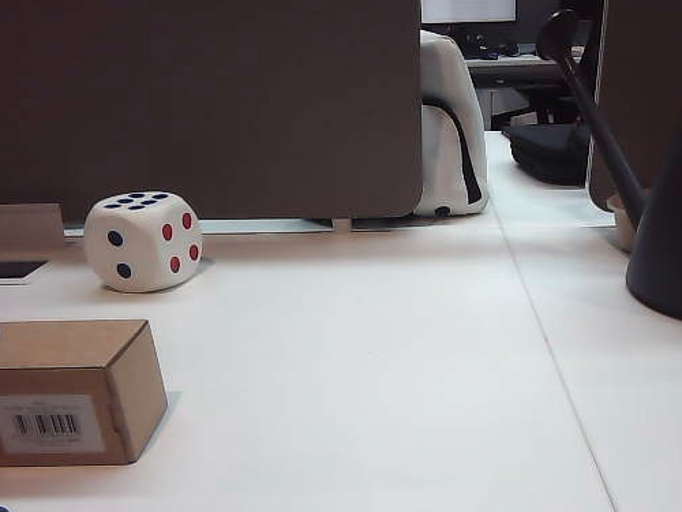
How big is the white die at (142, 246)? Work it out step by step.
Real span: about 10.2 cm
Endpoints: (142, 191), (142, 291)
Span in pixels = 291 - 191 = 100 px
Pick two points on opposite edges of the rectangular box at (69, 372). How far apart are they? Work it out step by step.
Real span: about 9.0 cm
Endpoints: (69, 320), (71, 464)
Span in pixels = sqrt((71 - 69)^2 + (464 - 320)^2) = 144 px
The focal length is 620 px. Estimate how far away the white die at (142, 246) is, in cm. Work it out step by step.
Distance = focal length * real span / span in pixels = 620 * 10.2 / 100 = 63.2 cm
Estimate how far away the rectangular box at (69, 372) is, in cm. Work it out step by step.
Distance = focal length * real span / span in pixels = 620 * 9.0 / 144 = 38.8 cm
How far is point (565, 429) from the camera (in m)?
0.40
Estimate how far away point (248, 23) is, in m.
0.66
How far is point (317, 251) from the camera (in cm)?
71.6
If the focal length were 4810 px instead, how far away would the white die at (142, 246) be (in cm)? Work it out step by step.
Distance = focal length * real span / span in pixels = 4810 * 10.2 / 100 = 490.6 cm
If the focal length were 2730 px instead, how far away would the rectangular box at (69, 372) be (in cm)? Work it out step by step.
Distance = focal length * real span / span in pixels = 2730 * 9.0 / 144 = 170.6 cm
